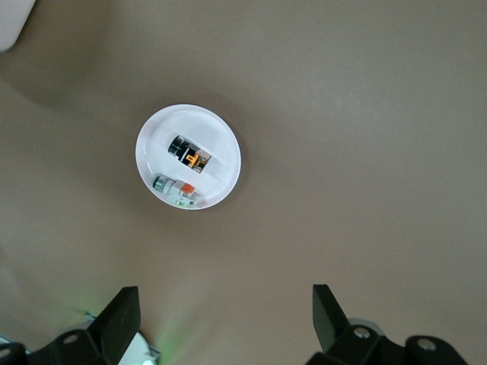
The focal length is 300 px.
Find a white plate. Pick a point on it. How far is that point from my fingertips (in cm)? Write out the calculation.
Where the fingertips would meet: at (225, 290), depth ≈ 16.4 cm
White plate: at (192, 122), depth ≈ 48.9 cm
Forward = object depth - fingertip depth = 48.9 - 16.4 = 32.5 cm
Right of the fingertips ≈ -7.7 cm
Down from the fingertips ≈ -16.2 cm
Total distance = sqrt(forward^2 + right^2 + down^2) = sqrt(32.5^2 + (-7.7)^2 + (-16.2)^2) = 37.1 cm
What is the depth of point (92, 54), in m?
0.48
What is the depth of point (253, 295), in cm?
58.9
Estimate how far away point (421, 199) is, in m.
0.49
